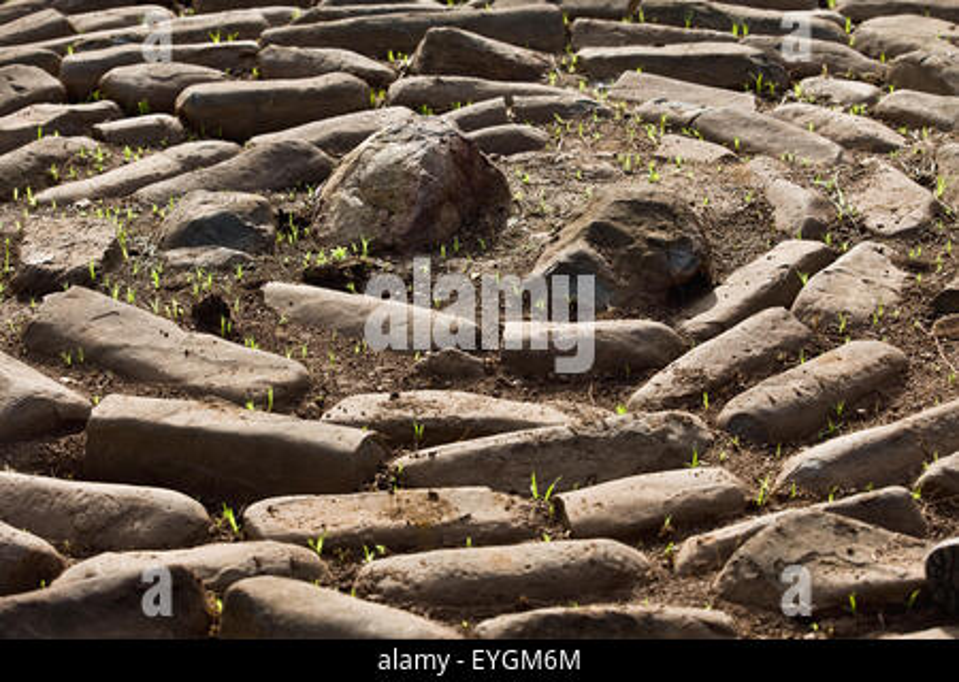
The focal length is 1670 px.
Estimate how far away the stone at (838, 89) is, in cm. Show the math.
Edge pixels: (795, 86), (879, 98)
Physical size ≈ 30.3 cm
Apparent size = √((879 - 795)² + (98 - 86)²) = 85 px
Distance = focal length · physical size / apparent size = 1670 · 30.3 / 85 = 595.3 cm
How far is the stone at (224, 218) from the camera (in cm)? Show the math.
Edge pixels: (164, 219), (276, 224)
Physical size ≈ 34.1 cm
Apparent size = √((276 - 164)² + (224 - 219)²) = 112 px
Distance = focal length · physical size / apparent size = 1670 · 34.1 / 112 = 508.5 cm
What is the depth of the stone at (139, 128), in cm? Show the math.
Edge pixels: (93, 135), (185, 129)
Physical size ≈ 32.4 cm
Apparent size = √((185 - 93)² + (135 - 129)²) = 92 px
Distance = focal length · physical size / apparent size = 1670 · 32.4 / 92 = 588.1 cm
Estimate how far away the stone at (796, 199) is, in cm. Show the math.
Edge pixels: (747, 163), (831, 224)
Physical size ≈ 31.6 cm
Apparent size = √((831 - 747)² + (224 - 163)²) = 104 px
Distance = focal length · physical size / apparent size = 1670 · 31.6 / 104 = 507.4 cm
